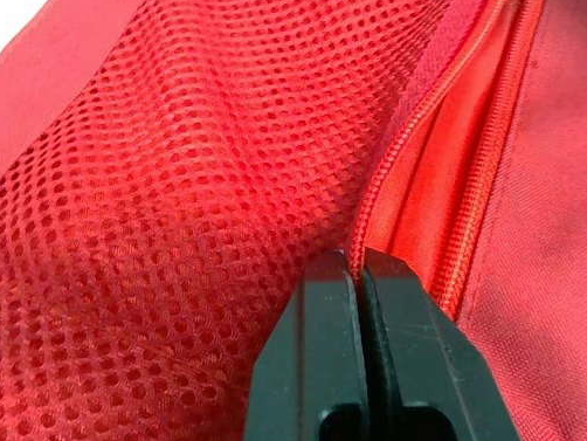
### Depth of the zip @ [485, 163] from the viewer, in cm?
10.5 cm.

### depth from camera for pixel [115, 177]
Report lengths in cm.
10.5 cm.

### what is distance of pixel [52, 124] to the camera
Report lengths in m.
0.121 m.

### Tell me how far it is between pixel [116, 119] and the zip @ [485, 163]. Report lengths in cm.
9.1 cm.

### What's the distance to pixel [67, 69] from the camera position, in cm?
13.3 cm.

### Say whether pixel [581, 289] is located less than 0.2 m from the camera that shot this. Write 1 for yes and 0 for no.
1

